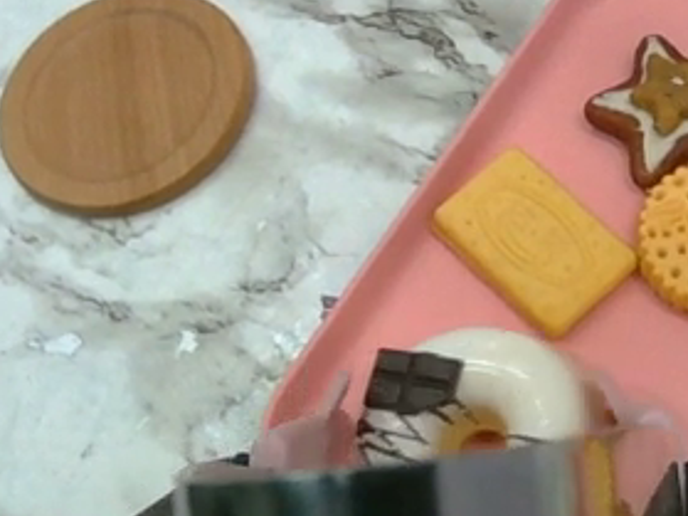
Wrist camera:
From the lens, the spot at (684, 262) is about 26 centimetres away.
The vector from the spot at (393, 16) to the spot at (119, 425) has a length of 16 centimetres.
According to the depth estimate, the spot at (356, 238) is 31 centimetres from the camera.
